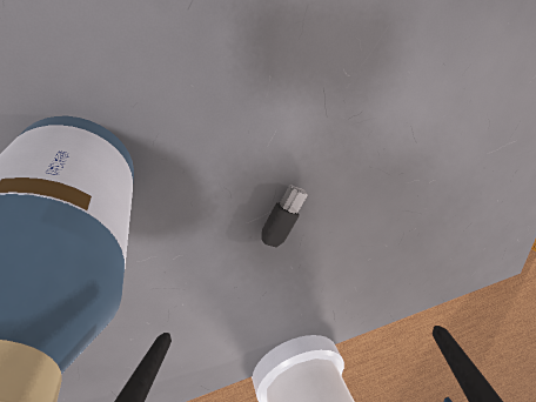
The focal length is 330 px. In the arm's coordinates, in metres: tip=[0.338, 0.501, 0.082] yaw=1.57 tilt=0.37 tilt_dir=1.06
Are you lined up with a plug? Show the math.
Plug: at (283, 216)
Going straight down, the gripper lands at: (223, 164)
Offset right in the picture ≈ 0.031 m
Offset up in the picture ≈ -0.037 m
Picture right, in the arm's axes = (cos(yaw), sin(yaw)) = (cos(1.57), sin(1.57)) = (0.001, 1.000)
Picture up, in the arm's axes = (-sin(yaw), cos(yaw)) = (-1.000, 0.001)
Move = offset right × picture right + offset up × picture up = 0.031 × (0.001, 1.000) + (-0.037) × (-1.000, 0.001) = (0.037, 0.031) m
Goal = tip + move = (0.338, 0.501) + (0.037, 0.031) = (0.375, 0.532) m
Distance to move = √(0.037² + 0.031²) = 0.048 m
Lined up (within 0.02 m)? 0.048 ≥ 0.02, so no
